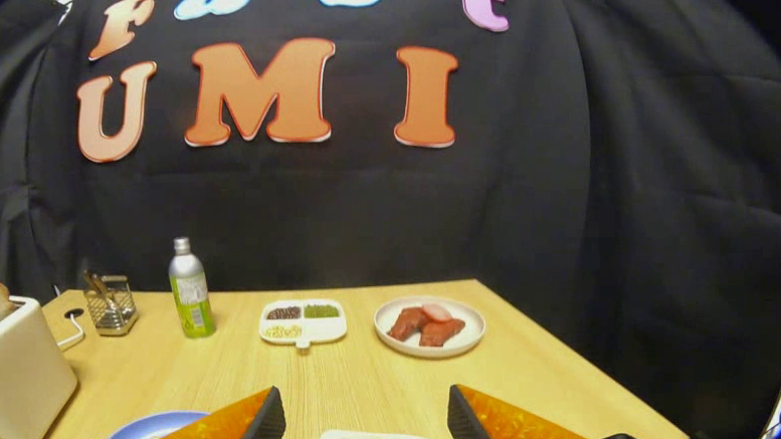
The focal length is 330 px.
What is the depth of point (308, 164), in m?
0.74
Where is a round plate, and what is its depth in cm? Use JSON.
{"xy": [463, 324], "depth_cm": 55.8}
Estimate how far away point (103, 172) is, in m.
0.68
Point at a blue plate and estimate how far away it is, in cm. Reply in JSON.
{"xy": [152, 425], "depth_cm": 25.7}
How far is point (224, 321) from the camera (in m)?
0.59
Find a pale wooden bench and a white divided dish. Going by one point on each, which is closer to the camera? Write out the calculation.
Pale wooden bench: pixel (359, 376), depth ≈ 44.6 cm
White divided dish: pixel (303, 322), depth ≈ 57.8 cm
Depths: 44.6 < 57.8
Answer: pale wooden bench
